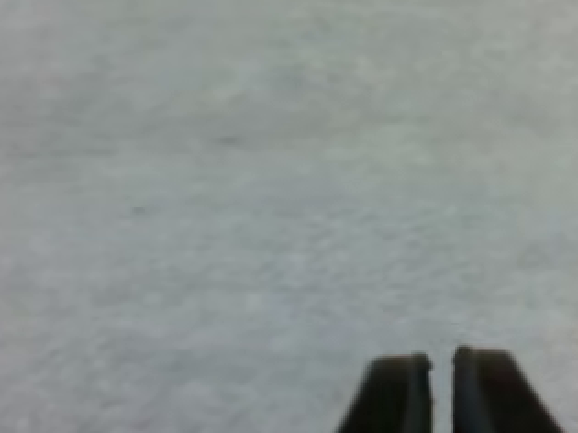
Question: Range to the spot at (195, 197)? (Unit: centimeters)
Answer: About 52.7 centimeters

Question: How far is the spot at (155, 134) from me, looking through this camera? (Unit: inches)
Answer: About 21.9 inches

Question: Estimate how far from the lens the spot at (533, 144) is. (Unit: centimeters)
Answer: About 50.9 centimeters

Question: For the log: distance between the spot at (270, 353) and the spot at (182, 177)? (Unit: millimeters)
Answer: About 110 millimeters

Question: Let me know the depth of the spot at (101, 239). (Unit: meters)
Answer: About 0.522 meters

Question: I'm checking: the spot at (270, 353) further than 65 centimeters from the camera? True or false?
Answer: False

